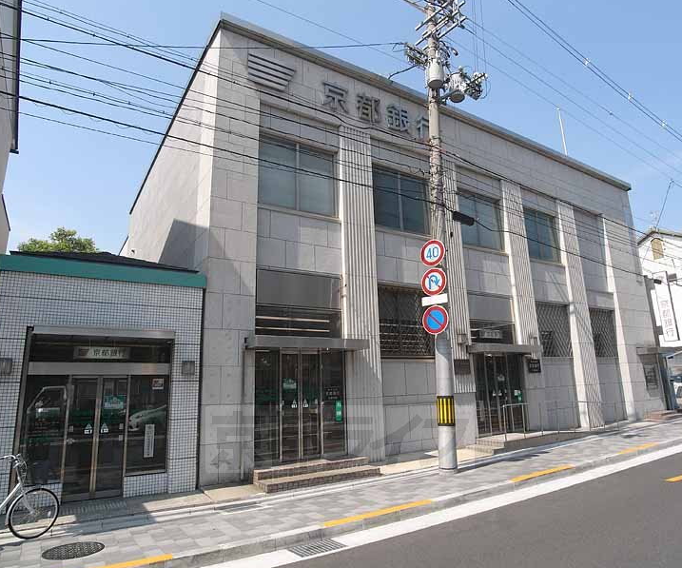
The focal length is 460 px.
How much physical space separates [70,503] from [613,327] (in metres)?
20.6

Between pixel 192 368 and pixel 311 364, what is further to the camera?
pixel 311 364

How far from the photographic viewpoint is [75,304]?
339 inches

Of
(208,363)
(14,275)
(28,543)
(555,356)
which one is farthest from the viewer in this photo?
(555,356)

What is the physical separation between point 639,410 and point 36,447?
69.4 feet

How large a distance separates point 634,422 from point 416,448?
11258mm

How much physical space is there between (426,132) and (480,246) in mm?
4265

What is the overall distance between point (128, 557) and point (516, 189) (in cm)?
1653

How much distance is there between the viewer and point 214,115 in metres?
11.0

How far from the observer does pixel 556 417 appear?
53.1 ft

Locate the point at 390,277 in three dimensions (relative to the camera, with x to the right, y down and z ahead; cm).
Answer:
(140, -19, 1301)

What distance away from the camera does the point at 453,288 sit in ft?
46.5

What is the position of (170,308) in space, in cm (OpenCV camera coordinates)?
(-352, 51, 949)

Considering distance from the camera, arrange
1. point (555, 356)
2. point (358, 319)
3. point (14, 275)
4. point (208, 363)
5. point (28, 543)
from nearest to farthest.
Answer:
point (28, 543), point (14, 275), point (208, 363), point (358, 319), point (555, 356)

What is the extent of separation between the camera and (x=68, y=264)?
861cm

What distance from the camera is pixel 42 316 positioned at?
825cm

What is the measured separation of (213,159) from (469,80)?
6.95 metres

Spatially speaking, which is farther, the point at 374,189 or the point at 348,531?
the point at 374,189

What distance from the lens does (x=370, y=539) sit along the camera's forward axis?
20.4ft

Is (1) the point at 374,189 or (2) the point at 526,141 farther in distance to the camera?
(2) the point at 526,141

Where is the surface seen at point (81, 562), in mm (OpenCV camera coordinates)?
(-3099, 3324, 5450)

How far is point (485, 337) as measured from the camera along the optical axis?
14.9 meters

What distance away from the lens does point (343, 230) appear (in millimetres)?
12312
